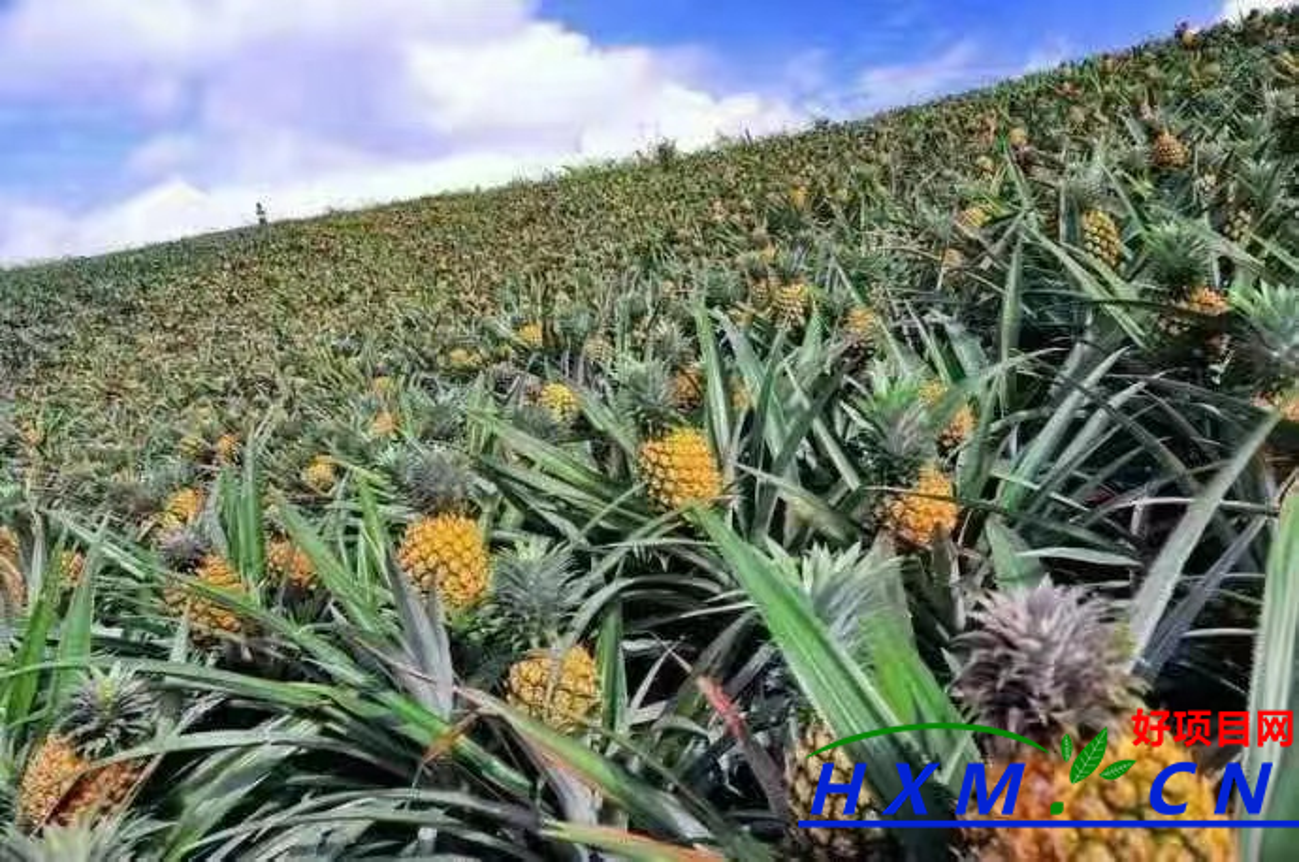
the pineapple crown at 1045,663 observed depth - 3.5 ft
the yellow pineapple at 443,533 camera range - 6.2 ft
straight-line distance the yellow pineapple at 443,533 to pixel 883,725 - 2.7 ft
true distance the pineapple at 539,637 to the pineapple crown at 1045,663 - 2.8 ft
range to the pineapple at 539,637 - 5.8 ft
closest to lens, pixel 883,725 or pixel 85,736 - pixel 883,725
